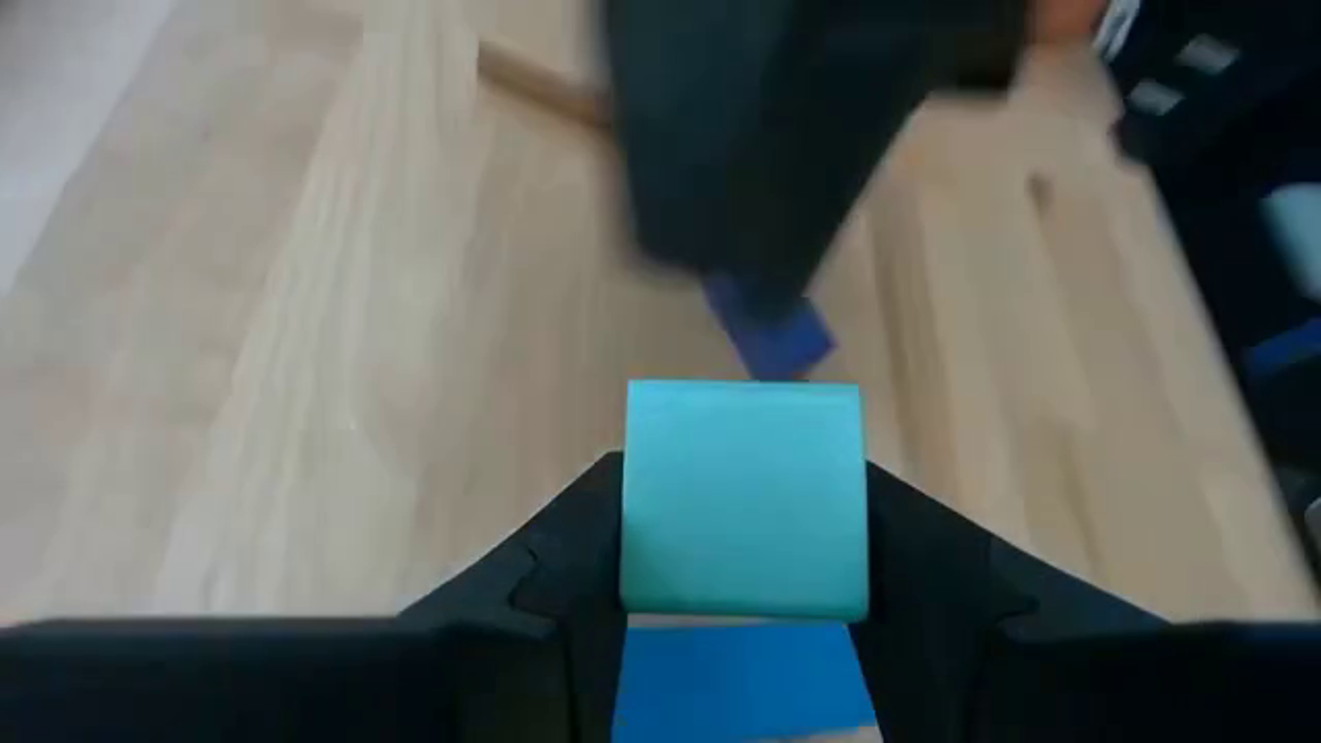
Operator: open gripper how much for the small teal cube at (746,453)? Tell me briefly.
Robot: The width across the small teal cube at (746,453) works out to 1.2 inches.
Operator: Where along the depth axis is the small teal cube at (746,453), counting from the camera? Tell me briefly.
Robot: The camera is separated from the small teal cube at (746,453) by 3.4 inches.
